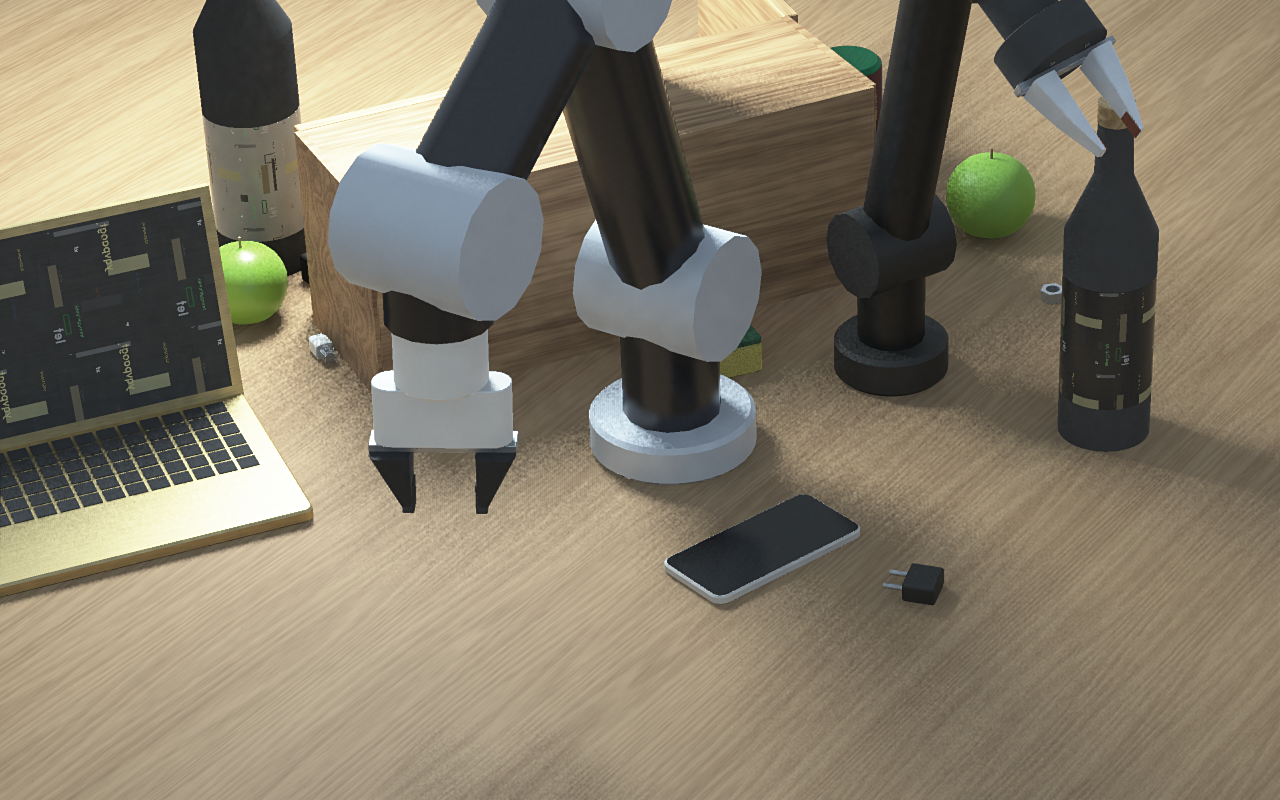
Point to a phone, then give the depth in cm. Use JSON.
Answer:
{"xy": [761, 548], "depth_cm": 262.7}

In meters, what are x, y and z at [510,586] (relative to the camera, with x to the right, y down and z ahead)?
(-0.101, 0.146, 2.609)

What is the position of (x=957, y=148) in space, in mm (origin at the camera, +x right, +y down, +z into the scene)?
(307, -243, 3226)

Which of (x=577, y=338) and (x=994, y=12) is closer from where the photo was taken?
(x=994, y=12)

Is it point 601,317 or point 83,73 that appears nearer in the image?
point 601,317

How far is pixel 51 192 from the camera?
3216mm

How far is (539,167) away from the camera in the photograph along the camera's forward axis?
281.0cm

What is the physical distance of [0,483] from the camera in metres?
2.742

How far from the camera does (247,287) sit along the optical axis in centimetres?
293.6

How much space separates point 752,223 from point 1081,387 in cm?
36.3

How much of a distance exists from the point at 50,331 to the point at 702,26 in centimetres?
81.3

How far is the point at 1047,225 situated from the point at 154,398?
845 mm

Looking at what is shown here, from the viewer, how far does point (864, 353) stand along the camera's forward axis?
2.828 meters

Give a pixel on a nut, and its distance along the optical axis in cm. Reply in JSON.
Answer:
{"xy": [1051, 293], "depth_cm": 295.5}

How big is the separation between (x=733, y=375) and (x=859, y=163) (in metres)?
0.235

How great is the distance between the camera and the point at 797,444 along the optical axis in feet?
9.099

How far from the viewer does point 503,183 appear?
7.694ft

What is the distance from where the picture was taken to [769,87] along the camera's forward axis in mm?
2926

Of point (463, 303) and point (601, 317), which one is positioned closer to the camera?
point (463, 303)
